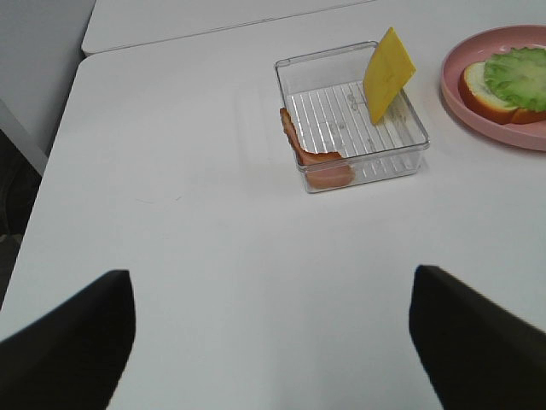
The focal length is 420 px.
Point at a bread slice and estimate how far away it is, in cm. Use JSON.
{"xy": [476, 96], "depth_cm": 47.6}
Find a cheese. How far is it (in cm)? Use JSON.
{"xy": [389, 70], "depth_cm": 48.3}
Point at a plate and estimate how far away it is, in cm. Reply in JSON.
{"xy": [479, 47], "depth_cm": 54.2}
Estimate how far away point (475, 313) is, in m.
0.090
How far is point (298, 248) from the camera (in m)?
0.411
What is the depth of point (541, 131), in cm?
45.5
